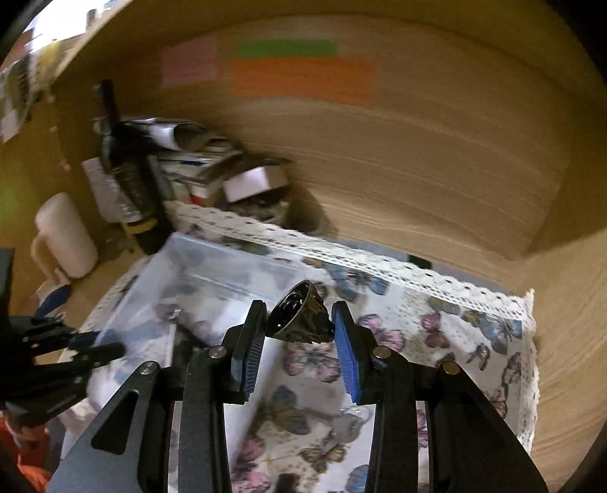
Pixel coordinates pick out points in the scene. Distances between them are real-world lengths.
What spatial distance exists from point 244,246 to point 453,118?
13.42 inches

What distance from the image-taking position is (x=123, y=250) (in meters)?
0.35

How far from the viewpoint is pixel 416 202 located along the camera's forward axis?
0.31 meters

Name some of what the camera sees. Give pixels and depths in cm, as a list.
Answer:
- bin (197, 265): 27.3 cm

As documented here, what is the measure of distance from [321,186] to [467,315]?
0.968 feet

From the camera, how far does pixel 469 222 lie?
283 millimetres

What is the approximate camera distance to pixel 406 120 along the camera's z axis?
239mm

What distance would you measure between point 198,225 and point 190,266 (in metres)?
0.09

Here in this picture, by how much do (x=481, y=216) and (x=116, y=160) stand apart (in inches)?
20.61

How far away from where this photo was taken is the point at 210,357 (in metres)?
0.07

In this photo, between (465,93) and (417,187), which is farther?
(417,187)

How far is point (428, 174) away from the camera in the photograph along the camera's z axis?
273 millimetres

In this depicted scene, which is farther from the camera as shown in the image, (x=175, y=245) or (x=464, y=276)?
(x=464, y=276)

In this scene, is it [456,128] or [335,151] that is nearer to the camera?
[456,128]

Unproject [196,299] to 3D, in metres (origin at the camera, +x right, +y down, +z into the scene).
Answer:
(-0.130, 0.060, 0.275)

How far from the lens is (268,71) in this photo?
0.26m

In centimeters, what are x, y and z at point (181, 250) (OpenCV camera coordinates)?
(-14.2, -0.1, 26.1)

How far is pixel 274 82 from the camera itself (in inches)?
10.52
